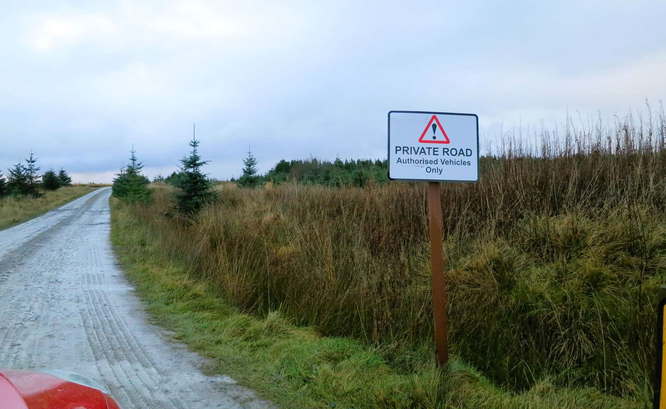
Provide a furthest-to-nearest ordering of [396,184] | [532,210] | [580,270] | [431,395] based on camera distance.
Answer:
[396,184]
[532,210]
[580,270]
[431,395]

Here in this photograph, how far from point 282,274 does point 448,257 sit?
8.02ft

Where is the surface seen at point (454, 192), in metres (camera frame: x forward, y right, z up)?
(8.28, 2.22, 0.22)

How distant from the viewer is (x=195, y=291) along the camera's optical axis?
6.71 meters

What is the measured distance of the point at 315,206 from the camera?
1092 cm

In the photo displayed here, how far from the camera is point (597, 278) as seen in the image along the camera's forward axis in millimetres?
5427

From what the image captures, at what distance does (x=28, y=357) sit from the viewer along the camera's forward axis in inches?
170

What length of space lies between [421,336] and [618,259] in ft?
8.93

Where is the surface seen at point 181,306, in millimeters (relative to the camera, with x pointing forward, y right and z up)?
(6154, -2051, -1386)

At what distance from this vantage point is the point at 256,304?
6380 millimetres

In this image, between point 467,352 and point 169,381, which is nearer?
point 169,381

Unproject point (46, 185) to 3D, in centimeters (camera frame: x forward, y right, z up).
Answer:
(4990, -3149, 208)

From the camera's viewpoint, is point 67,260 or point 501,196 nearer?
point 501,196

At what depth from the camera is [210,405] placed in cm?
348

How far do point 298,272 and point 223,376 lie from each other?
2.68 m

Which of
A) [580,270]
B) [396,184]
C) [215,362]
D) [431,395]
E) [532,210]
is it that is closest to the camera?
[431,395]

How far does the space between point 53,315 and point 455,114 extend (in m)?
5.39

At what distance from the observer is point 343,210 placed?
29.4ft

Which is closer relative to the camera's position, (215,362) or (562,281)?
(215,362)

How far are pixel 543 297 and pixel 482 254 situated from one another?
1.08 m

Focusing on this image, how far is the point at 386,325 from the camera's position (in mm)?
4964

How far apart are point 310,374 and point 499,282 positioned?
3145 mm

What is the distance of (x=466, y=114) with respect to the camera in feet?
13.1
